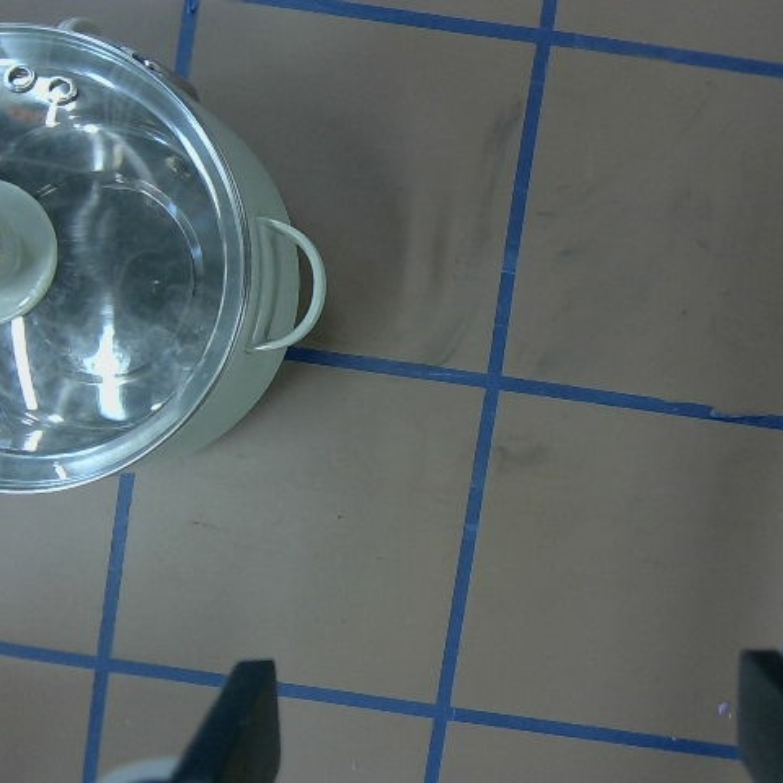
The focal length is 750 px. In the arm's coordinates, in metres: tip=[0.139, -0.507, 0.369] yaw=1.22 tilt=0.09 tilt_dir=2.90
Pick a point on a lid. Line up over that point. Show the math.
Lid: at (85, 269)
Spot straight below the gripper: (471, 475)
Offset right in the image ≈ -0.198 m
Offset up in the image ≈ 0.126 m
Image right, in the arm's axes = (cos(yaw), sin(yaw)) = (cos(1.22), sin(1.22)) = (0.344, 0.939)
Image up, in the arm's axes = (-sin(yaw), cos(yaw)) = (-0.939, 0.344)
Move = offset right × image right + offset up × image up = -0.198 × (0.344, 0.939) + 0.126 × (-0.939, 0.344) = (-0.186, -0.143) m
New position = tip + move = (0.139, -0.507) + (-0.186, -0.143) = (-0.047, -0.650) m
Distance to move = √((-0.186)² + (-0.143)²) = 0.235 m
Lined up already (within 0.02 m)? 0.235 ≥ 0.02, so no
